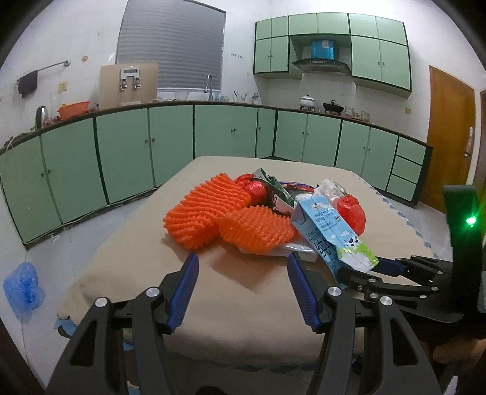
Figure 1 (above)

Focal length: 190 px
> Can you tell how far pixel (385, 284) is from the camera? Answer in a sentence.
From the lens, pixel (385, 284) is about 0.11 m away.
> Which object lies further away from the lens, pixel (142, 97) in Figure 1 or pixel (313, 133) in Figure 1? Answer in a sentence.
Between pixel (142, 97) in Figure 1 and pixel (313, 133) in Figure 1, the more distant from the lens is pixel (313, 133) in Figure 1.
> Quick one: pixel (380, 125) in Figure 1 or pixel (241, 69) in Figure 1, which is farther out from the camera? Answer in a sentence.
In terms of distance to the camera, between pixel (241, 69) in Figure 1 and pixel (380, 125) in Figure 1 the larger belongs to pixel (241, 69) in Figure 1.
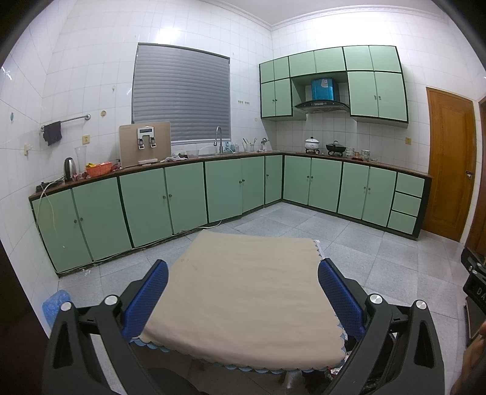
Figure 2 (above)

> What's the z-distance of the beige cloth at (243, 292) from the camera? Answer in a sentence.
The photo places the beige cloth at (243, 292) at a depth of 0.52 m.
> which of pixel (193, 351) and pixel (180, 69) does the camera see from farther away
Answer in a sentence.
Between pixel (193, 351) and pixel (180, 69), the more distant from the lens is pixel (180, 69).
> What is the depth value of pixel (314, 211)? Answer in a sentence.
Pixel (314, 211) has a depth from the camera of 2.50 m.
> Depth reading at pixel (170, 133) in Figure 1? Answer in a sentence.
The camera depth at pixel (170, 133) in Figure 1 is 1.40 m.
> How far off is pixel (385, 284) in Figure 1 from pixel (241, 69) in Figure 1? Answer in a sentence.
distance from pixel (241, 69) in Figure 1 to pixel (385, 284) in Figure 1 is roughly 3.00 m
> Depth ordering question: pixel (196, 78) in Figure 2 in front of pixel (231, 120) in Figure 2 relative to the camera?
Yep.
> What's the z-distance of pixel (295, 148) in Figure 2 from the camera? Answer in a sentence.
Pixel (295, 148) in Figure 2 has a depth from the camera of 3.04 m.
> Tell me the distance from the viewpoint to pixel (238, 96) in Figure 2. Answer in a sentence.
The distance between the camera and pixel (238, 96) in Figure 2 comes out to 2.53 m.
